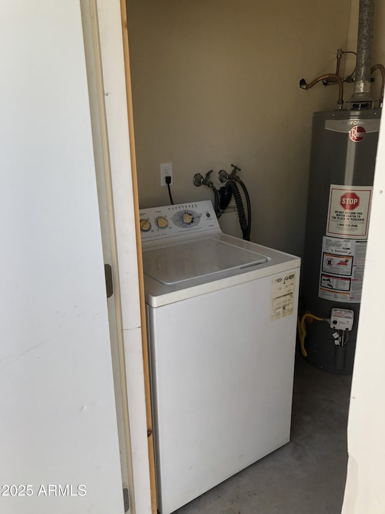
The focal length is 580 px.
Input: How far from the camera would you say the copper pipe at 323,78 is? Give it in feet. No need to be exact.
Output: I'd say 11 feet.
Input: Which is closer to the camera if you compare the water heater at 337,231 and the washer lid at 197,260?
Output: The washer lid, it seems.
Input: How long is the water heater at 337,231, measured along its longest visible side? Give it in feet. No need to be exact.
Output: Around 5 feet, longest side.
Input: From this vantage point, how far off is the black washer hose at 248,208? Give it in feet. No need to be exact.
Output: 11 feet.
